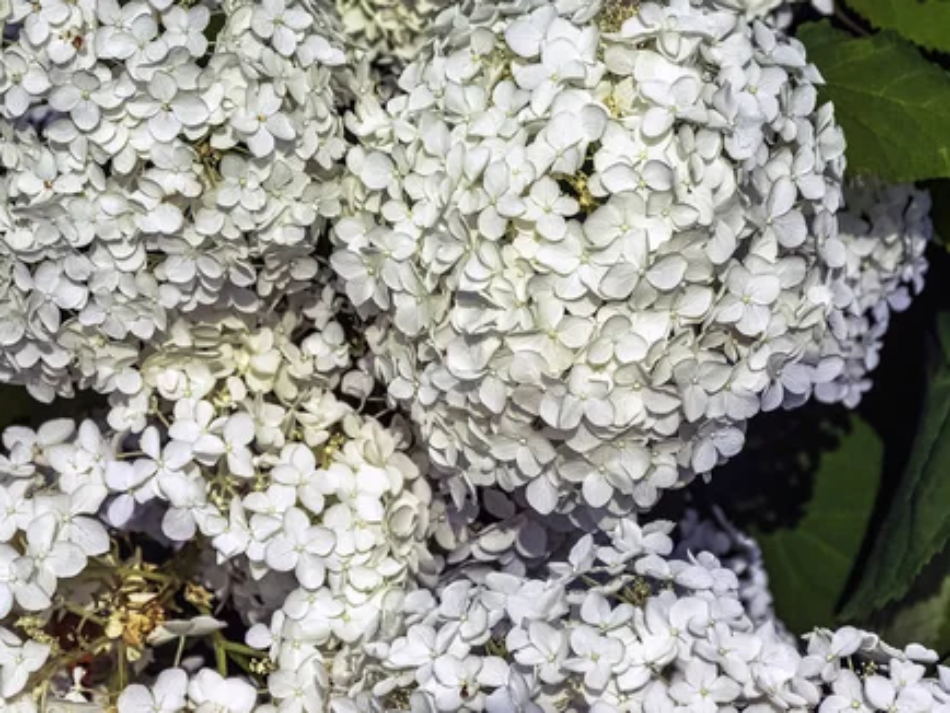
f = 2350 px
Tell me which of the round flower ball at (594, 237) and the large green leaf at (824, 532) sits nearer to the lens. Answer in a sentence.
The round flower ball is closer.
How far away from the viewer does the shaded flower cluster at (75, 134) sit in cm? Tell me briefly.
Close to 80.1 cm.
